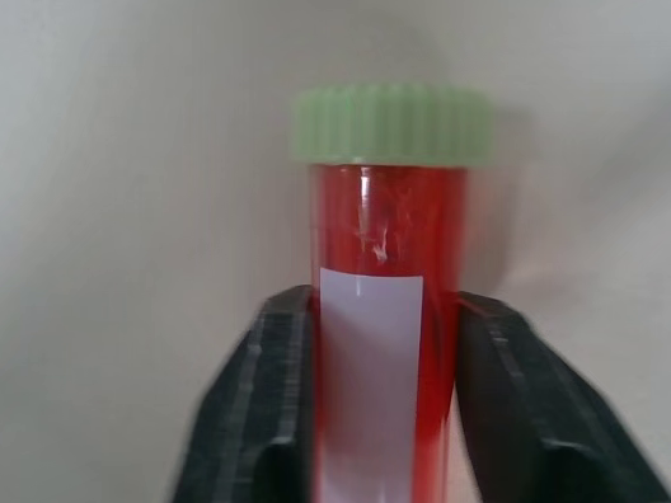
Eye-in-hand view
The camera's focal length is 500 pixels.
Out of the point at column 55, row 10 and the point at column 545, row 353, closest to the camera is the point at column 545, row 353.
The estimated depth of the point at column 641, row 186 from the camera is 9.9 cm.
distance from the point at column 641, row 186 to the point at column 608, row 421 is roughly 5.6 cm
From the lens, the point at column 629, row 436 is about 6.3 cm away.
